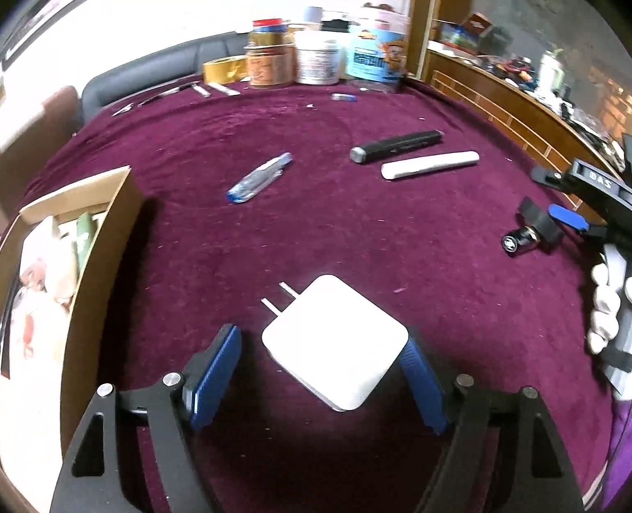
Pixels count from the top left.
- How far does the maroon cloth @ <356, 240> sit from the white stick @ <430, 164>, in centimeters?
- 12 cm
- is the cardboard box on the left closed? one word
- No
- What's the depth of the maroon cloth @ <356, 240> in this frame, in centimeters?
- 16 cm
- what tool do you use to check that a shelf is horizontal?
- A spirit level
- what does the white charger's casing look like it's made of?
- Smooth hard plastic
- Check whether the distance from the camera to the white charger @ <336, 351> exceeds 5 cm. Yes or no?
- yes
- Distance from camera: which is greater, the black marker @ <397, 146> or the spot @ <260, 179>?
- the black marker
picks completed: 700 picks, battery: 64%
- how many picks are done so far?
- 700 picks have been completed.
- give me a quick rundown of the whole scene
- A table covered with a maroon cloth has a white plug-in charger near the gripper's blue-padded jaws, with a few pens and markers further back. An open cardboard box sits on the left, and tubs and rolls of tape are grouped at the far edge. Part of another gripper device comes in from the right, with a wooden counter behind it.
